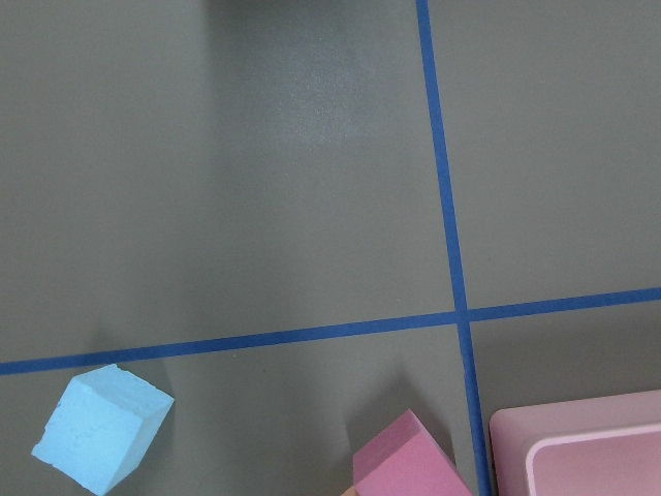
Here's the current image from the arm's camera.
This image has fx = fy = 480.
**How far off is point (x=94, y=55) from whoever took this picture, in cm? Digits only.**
41.0

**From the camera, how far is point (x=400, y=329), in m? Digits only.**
0.385

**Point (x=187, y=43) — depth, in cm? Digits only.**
40.8

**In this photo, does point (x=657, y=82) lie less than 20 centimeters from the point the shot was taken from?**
no

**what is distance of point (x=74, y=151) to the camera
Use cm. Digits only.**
40.4

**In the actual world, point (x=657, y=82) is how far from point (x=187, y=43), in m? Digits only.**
0.400

